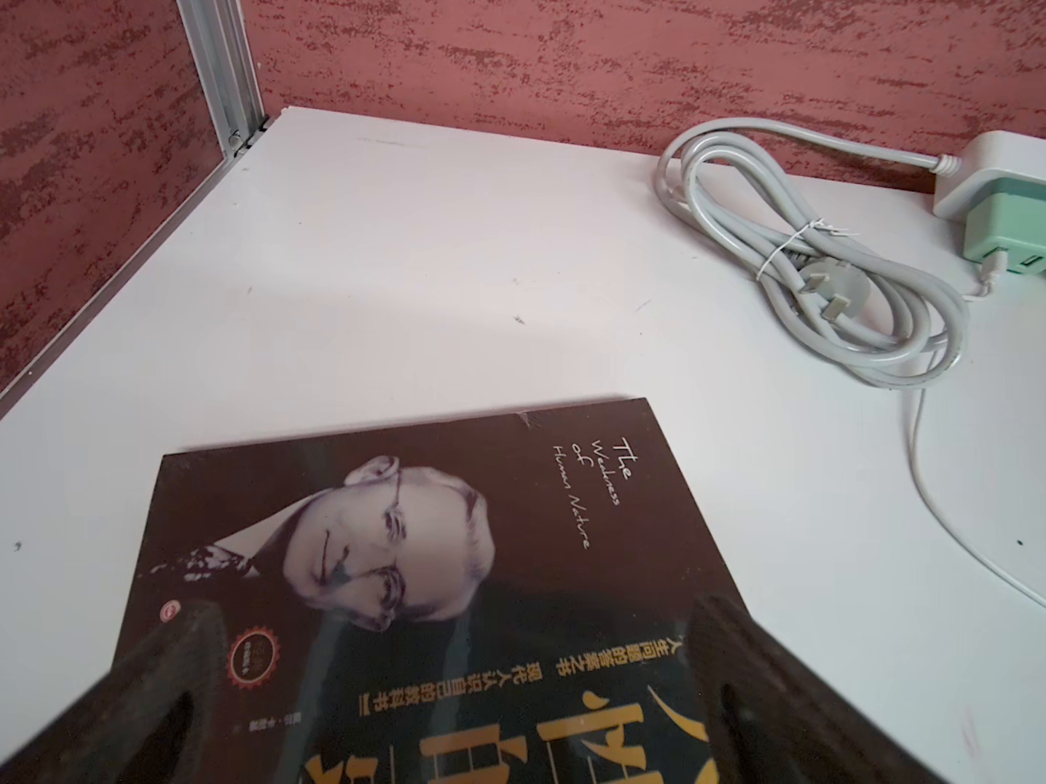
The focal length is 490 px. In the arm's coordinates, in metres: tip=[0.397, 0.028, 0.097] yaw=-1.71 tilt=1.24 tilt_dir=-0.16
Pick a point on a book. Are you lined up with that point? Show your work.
Book: pixel (442, 515)
Where the gripper would land if lowered vertically: (443, 703)
Gap right in the picture ≈ -0.001 m
Gap up in the picture ≈ 0.056 m
Picture right, in the arm's axes = (cos(yaw), sin(yaw)) = (cos(-1.71), sin(-1.71)) = (-0.139, -0.990)
Picture up, in the arm's axes = (-sin(yaw), cos(yaw)) = (0.990, -0.139)
Move = gap right × picture right + gap up × picture up = -0.001 × (-0.139, -0.990) + 0.056 × (0.990, -0.139) = (0.056, -0.007) m
Goal = tip + move = (0.397, 0.028) + (0.056, -0.007) = (0.453, 0.021) m
Length of the move = √(0.056² + (-0.007)²) = 0.056 m
Lined up (within 0.02 m)? 0.056 ≥ 0.02, so no
